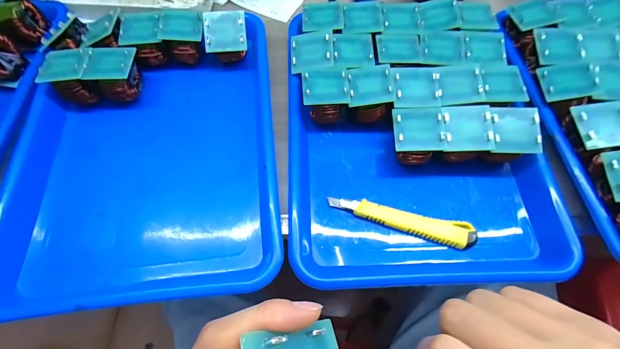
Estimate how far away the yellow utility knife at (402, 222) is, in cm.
28.5
